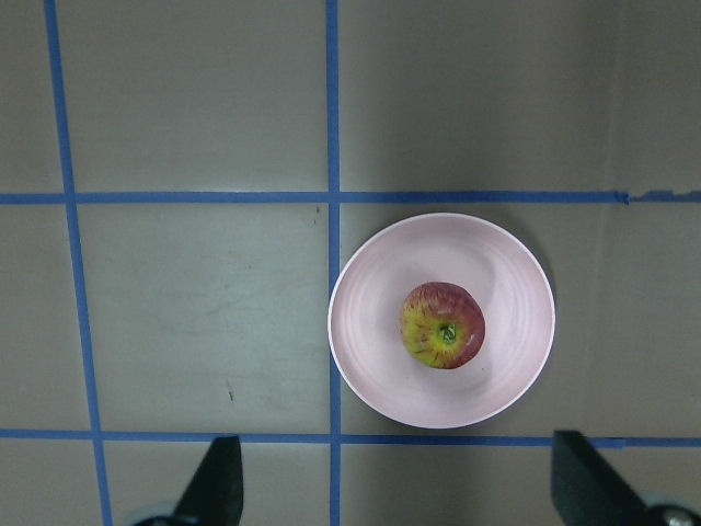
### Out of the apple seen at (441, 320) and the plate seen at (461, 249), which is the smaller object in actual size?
the apple

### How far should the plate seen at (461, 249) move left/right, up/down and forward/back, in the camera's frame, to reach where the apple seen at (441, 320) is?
2.7 centimetres left, 5.8 centimetres down, 5.4 centimetres back

